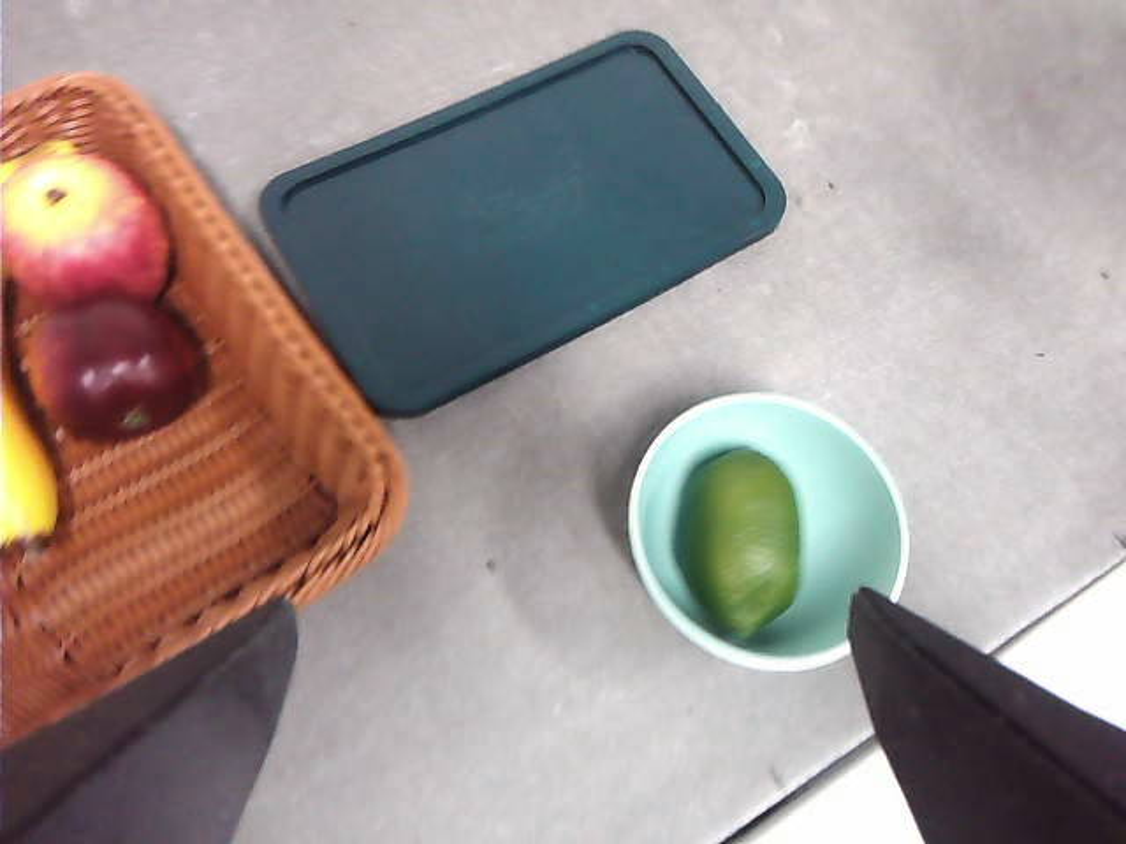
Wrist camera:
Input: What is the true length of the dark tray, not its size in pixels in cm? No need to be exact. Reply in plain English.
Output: I'd say 27 cm.
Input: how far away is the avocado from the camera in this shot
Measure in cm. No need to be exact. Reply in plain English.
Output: It's about 34 cm away.
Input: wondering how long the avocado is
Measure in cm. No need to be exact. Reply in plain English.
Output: Maybe 8 cm.
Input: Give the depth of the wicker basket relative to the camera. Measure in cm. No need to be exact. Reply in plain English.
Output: 36 cm or so.
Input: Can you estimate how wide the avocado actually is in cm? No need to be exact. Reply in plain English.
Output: I'd say 5 cm.
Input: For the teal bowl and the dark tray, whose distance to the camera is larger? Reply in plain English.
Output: The dark tray is deeper.
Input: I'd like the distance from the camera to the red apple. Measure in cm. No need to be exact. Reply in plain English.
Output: Somewhere near 35 cm.
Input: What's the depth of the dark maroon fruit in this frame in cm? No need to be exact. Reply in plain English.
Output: The depth is 34 cm.
